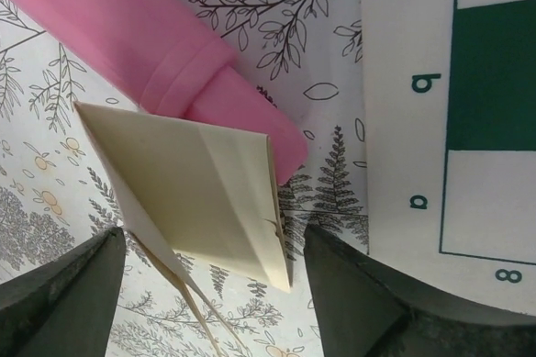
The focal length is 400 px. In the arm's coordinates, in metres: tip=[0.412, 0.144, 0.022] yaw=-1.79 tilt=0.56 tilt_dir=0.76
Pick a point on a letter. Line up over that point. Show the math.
Letter: pixel (208, 193)
Going straight down, the gripper lands at: (213, 235)
Error right in the image ≈ 0.003 m
Error up in the image ≈ 0.026 m
Image right, in the arm's axes = (cos(yaw), sin(yaw)) = (cos(-1.79), sin(-1.79)) = (-0.217, -0.976)
Image up, in the arm's axes = (-sin(yaw), cos(yaw)) = (0.976, -0.217)
Move = error right × image right + error up × image up = 0.003 × (-0.217, -0.976) + 0.026 × (0.976, -0.217) = (0.025, -0.009) m
Goal = tip + move = (0.412, 0.144) + (0.025, -0.009) = (0.437, 0.135) m
Length of the move = √(0.025² + (-0.009)²) = 0.027 m
Lined up already (within 0.02 m)? 0.027 ≥ 0.02, so no
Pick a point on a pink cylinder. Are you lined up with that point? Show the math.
Pink cylinder: pixel (135, 27)
Going straight down, the gripper lands at: (213, 235)
Error right in the image ≈ -0.017 m
Error up in the image ≈ 0.075 m
Image right, in the arm's axes = (cos(yaw), sin(yaw)) = (cos(-1.79), sin(-1.79)) = (-0.217, -0.976)
Image up, in the arm's axes = (-sin(yaw), cos(yaw)) = (0.976, -0.217)
Move = error right × image right + error up × image up = -0.017 × (-0.217, -0.976) + 0.075 × (0.976, -0.217) = (0.077, 0.000) m
Goal = tip + move = (0.412, 0.144) + (0.077, 0.000) = (0.489, 0.144) m
Length of the move = √(0.077² + 0.000²) = 0.077 m
Lined up (within 0.02 m)? 0.077 ≥ 0.02, so no
